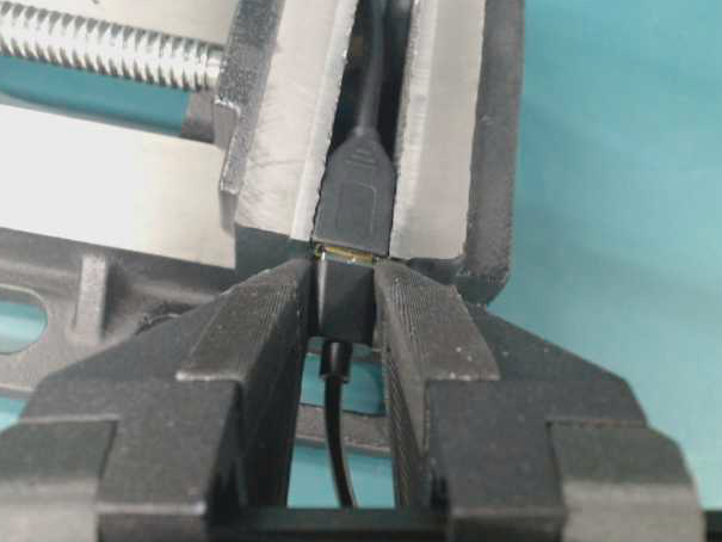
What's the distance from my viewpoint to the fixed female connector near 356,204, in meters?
0.18 meters
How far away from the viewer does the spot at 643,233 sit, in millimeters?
259 millimeters
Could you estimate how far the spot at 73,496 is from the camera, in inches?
3 inches
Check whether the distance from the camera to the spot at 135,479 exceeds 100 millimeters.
no
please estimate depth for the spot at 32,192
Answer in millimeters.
191 millimeters
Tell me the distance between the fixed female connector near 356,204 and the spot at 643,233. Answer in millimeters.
124 millimeters
